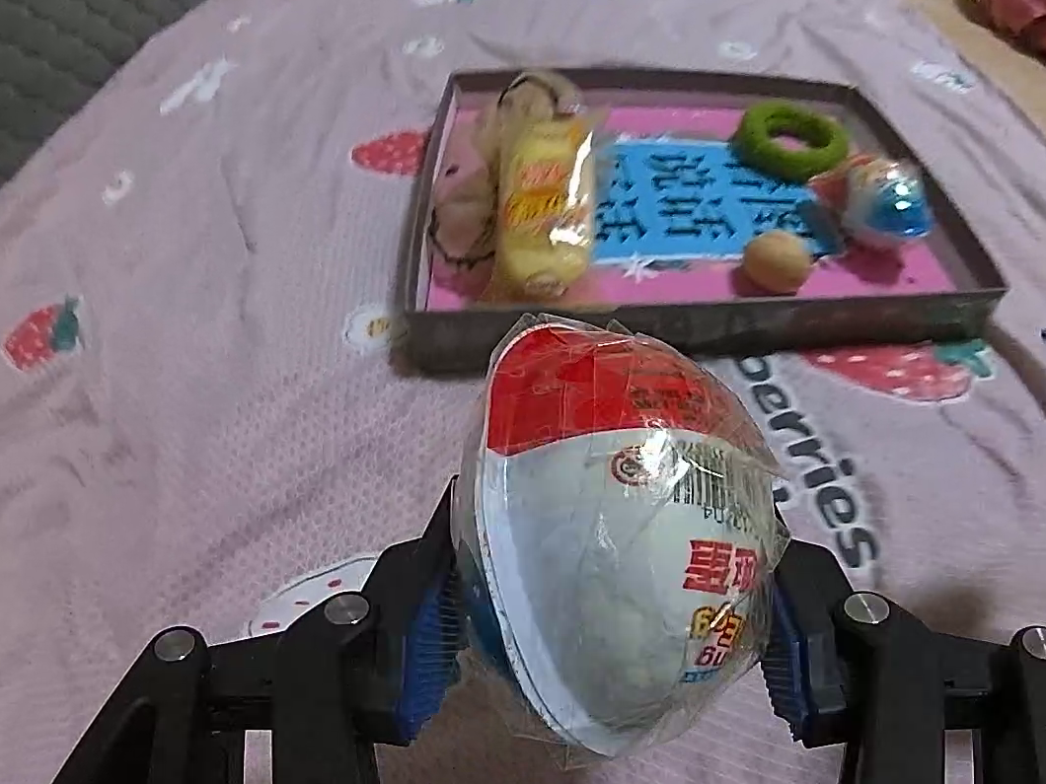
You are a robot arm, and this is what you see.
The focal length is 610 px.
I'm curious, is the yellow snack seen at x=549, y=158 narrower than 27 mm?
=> nope
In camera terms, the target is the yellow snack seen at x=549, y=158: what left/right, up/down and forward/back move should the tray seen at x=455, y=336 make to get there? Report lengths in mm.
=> right 38 mm, up 77 mm and forward 6 mm
